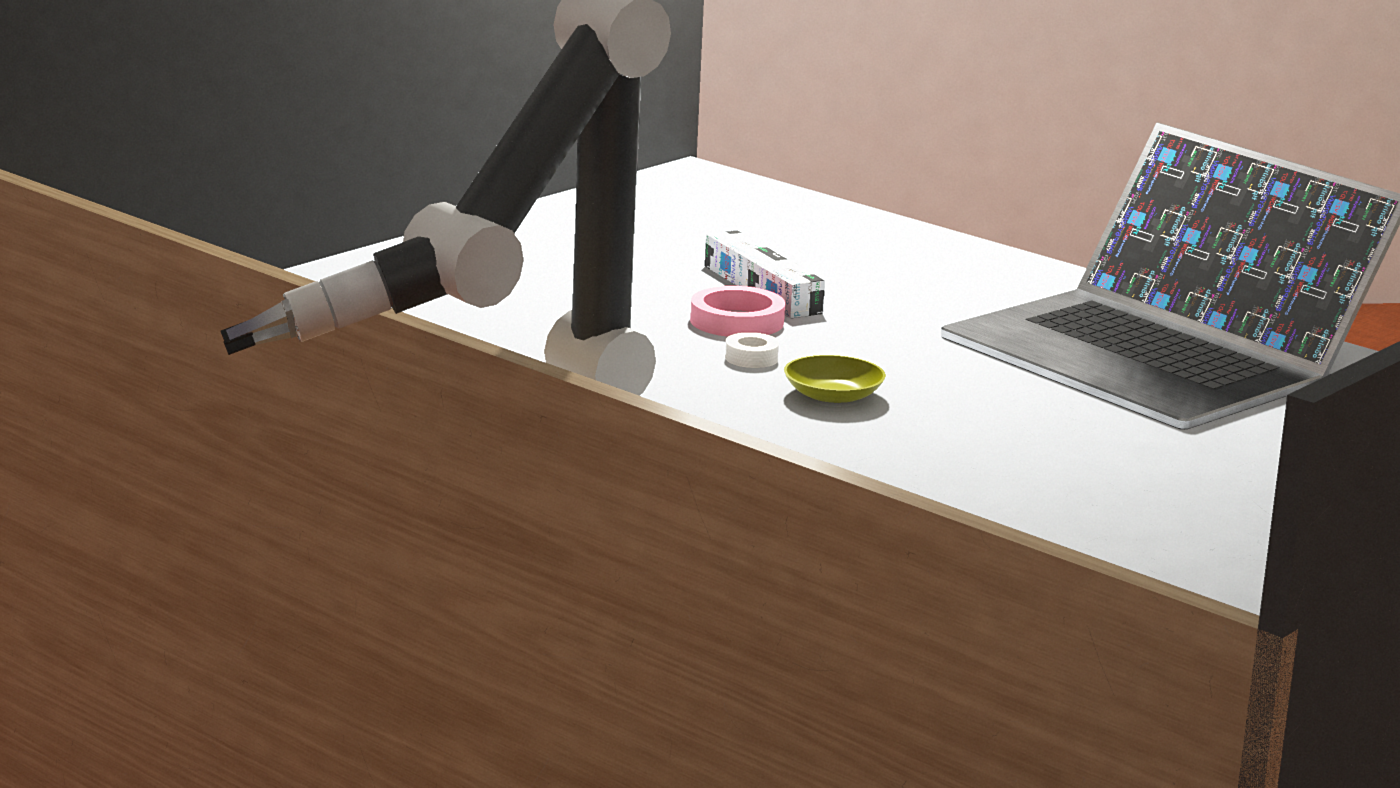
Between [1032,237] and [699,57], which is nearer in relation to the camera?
[699,57]

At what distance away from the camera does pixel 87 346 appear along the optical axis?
2776mm

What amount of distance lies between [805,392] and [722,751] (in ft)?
2.12

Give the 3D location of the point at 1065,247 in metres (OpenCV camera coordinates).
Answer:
(0.762, -0.305, 5.952)

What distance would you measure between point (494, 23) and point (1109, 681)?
158.0 cm

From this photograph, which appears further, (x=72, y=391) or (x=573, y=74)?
(x=72, y=391)

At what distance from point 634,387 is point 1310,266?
2.789 feet

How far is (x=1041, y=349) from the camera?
3.06 meters

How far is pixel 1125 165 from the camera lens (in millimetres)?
5905

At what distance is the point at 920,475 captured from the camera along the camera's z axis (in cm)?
274.1

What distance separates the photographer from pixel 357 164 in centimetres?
327.8

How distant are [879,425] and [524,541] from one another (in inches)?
21.71

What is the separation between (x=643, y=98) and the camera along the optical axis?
3634mm

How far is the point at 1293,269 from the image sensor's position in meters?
3.09

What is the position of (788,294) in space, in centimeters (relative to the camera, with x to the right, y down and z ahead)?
(9.8, -11.0, 314.8)

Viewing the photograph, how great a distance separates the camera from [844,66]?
574.3 centimetres

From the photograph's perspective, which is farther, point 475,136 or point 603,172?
point 475,136
